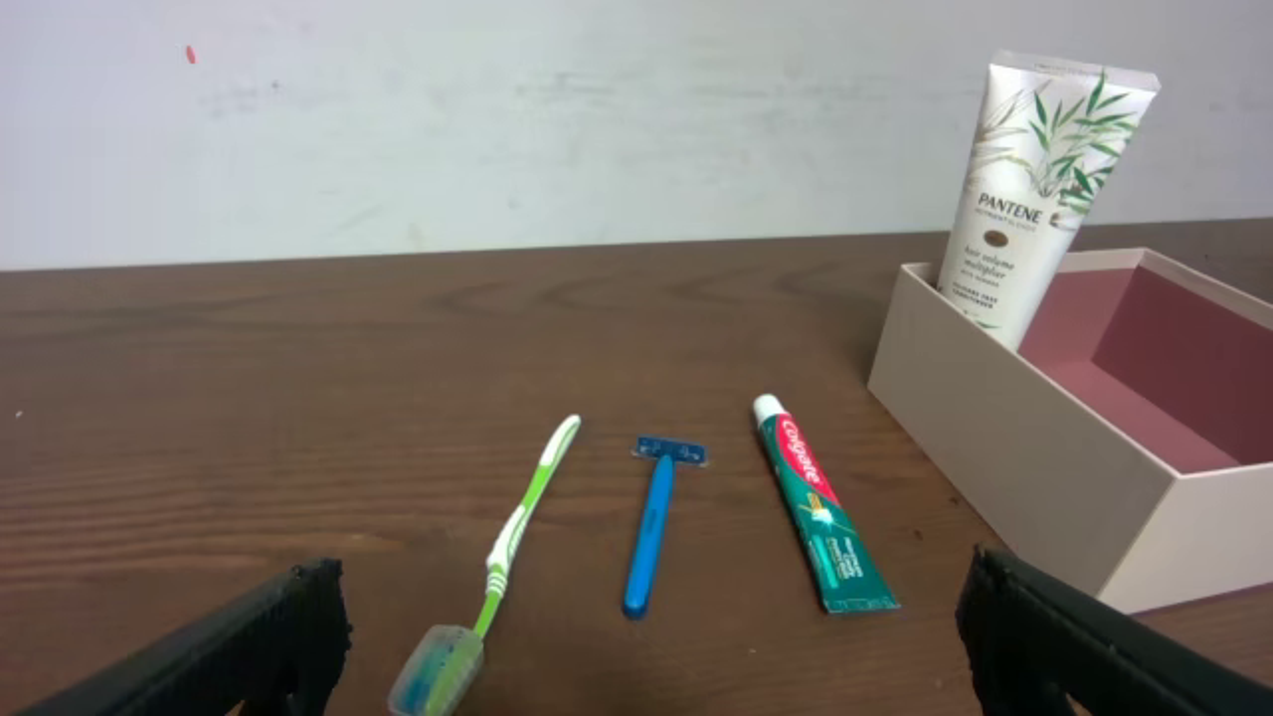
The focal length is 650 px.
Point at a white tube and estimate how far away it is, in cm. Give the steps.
Location: (1063, 108)
Edges: (971, 152), (1085, 214)
Span in the image = sqrt((1085 - 971)**2 + (214 - 152)**2) = 130 px
True span ~ 6.1 cm
Distance = focal length * true span / span in the image = 650 * 6.1 / 130 = 30.5 cm
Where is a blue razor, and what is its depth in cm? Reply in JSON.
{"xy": [669, 450], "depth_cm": 36.5}
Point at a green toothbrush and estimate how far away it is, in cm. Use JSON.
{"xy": [444, 663], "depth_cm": 24.7}
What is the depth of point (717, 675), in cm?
26.2
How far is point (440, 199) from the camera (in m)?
0.569
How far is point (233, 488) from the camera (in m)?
0.338
